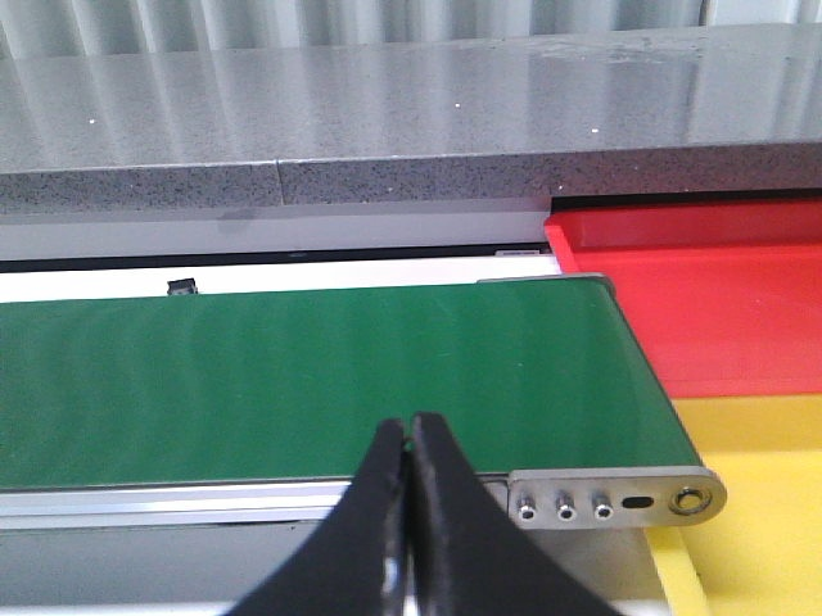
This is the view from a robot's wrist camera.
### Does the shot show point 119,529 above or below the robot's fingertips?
In the shot, point 119,529 is below the robot's fingertips.

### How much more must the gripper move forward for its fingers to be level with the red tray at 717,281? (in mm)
About 362 mm.

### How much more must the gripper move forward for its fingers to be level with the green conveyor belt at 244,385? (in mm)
About 166 mm.

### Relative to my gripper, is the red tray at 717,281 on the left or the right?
The answer is right.

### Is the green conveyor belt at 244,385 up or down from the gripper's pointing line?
Move the gripper down.

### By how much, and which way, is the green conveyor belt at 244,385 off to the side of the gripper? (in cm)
Maybe 8.1 cm to the left.

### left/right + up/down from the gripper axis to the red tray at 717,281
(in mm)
It's 231 mm to the right and 91 mm down.

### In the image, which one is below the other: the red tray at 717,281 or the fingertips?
The fingertips appear below the red tray at 717,281 in the image.

